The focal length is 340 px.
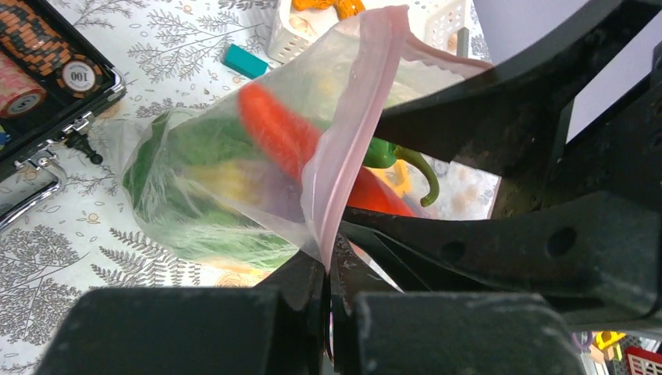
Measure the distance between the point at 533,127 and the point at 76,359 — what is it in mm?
160

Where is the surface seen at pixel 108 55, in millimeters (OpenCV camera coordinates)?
(-236, -143, 349)

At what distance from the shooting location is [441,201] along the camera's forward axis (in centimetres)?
57.0

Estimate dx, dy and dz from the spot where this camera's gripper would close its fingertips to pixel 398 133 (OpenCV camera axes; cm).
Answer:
(3.6, -4.8, 2.4)

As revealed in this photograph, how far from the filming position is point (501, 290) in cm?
8.3

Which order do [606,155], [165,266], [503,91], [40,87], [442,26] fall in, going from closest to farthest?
1. [606,155]
2. [503,91]
3. [40,87]
4. [165,266]
5. [442,26]

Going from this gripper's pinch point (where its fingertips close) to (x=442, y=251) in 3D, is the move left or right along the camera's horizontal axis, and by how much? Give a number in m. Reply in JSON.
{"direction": "right", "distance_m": 0.036}

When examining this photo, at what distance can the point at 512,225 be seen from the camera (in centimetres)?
8.6

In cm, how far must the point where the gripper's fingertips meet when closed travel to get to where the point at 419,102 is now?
7.3

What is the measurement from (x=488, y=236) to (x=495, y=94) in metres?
0.069

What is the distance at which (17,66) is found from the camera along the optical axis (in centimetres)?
28.4

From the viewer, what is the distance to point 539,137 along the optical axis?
0.465ft

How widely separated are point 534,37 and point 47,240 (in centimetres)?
80.7

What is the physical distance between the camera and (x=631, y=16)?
9.5 centimetres

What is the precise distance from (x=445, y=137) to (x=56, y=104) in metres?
0.346

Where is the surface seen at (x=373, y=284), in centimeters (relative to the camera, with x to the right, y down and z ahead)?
(1.0, 2.3, 8.3)

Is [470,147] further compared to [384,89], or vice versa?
[470,147]

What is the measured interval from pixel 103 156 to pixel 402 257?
339 millimetres

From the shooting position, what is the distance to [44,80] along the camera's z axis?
0.999 ft

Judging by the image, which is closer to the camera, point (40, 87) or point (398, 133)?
point (398, 133)

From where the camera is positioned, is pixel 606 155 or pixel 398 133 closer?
pixel 606 155

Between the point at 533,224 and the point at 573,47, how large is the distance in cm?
6.7

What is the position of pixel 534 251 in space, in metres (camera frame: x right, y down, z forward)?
(0.046, 0.014, 0.075)

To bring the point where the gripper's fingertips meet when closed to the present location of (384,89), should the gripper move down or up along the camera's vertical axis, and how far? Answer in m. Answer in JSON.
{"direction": "up", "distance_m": 0.048}

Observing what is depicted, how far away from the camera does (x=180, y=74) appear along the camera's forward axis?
38.3cm

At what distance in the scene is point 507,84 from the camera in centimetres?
12.6

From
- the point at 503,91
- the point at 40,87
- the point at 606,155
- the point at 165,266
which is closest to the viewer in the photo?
the point at 606,155
